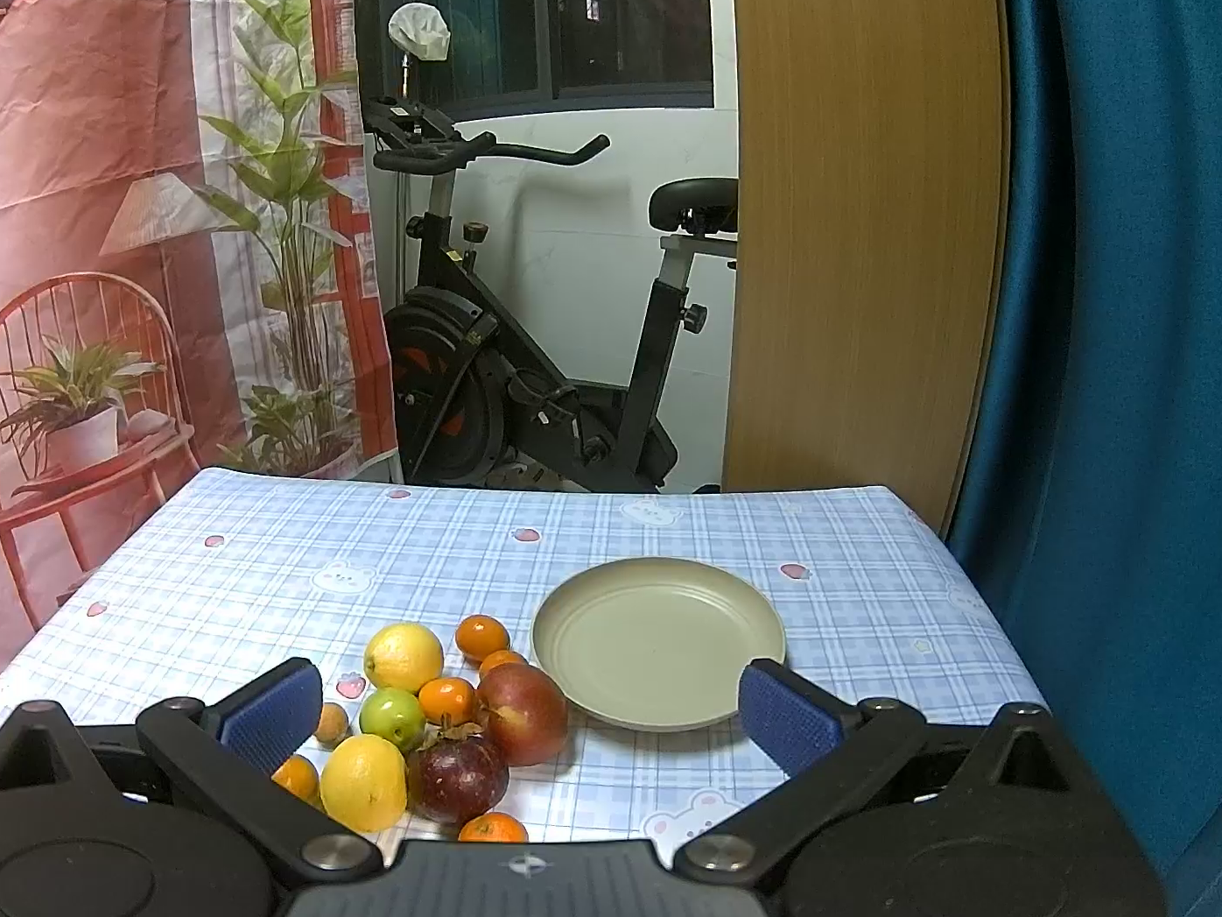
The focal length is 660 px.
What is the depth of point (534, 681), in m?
0.417
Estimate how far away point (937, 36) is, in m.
0.445
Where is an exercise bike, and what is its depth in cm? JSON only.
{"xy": [533, 382], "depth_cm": 129.3}
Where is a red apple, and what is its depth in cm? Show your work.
Pixel: (529, 713)
Opposite edges: (485, 722), (565, 701)
Apparent size = √((565 − 485)² + (722 − 701)²) = 83 px
Actual size ≈ 5.4 cm
Depth = focal length × actual size / apparent size = 660 × 5.4 / 83 = 42.9 cm
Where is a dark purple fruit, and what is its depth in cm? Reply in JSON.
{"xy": [457, 775], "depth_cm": 35.9}
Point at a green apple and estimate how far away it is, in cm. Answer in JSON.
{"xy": [390, 717], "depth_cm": 41.4}
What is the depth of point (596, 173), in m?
1.379
